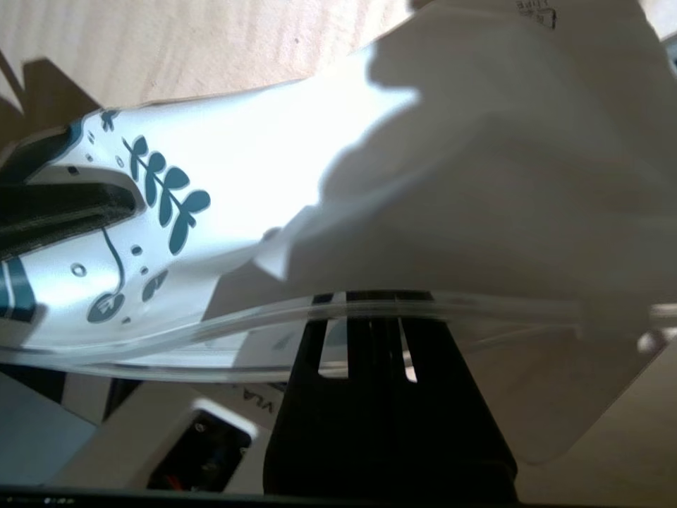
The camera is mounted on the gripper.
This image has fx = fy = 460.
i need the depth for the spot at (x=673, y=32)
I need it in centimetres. 13 centimetres
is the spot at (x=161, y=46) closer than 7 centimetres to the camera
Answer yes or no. No
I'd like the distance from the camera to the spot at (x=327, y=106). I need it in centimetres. 15 centimetres
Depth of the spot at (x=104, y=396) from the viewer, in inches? 18 inches
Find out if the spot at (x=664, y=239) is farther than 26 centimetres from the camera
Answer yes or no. No
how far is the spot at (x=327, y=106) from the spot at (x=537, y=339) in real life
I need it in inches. 5 inches
